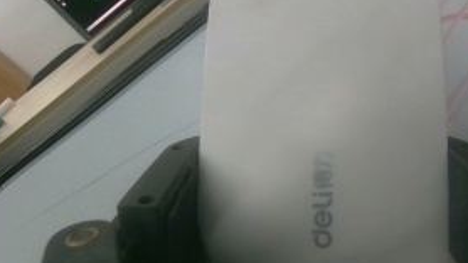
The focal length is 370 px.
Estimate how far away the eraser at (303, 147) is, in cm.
8.9
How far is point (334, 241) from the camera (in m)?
0.085
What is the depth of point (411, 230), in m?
0.086
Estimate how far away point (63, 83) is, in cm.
133.5
